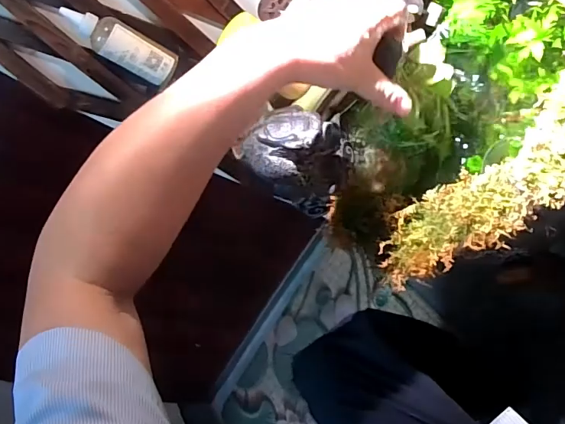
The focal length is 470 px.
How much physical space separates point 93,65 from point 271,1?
0.245 meters

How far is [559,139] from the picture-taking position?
1.064ft

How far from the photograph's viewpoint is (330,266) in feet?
3.994

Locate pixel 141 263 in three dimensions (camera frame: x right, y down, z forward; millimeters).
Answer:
(-94, 34, 298)

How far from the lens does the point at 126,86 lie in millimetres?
567

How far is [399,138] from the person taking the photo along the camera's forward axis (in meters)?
0.457

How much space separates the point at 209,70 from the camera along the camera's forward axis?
0.306 meters

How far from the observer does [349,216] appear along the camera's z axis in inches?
18.55

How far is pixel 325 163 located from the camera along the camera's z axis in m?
0.524

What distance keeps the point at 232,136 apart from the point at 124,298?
0.132 m

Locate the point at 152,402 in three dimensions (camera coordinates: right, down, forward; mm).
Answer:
(-81, 104, 244)

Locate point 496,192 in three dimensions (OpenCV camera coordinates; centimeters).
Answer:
(17.4, -1.5, 35.5)

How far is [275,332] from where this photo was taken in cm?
133.9

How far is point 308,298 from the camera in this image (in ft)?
4.132
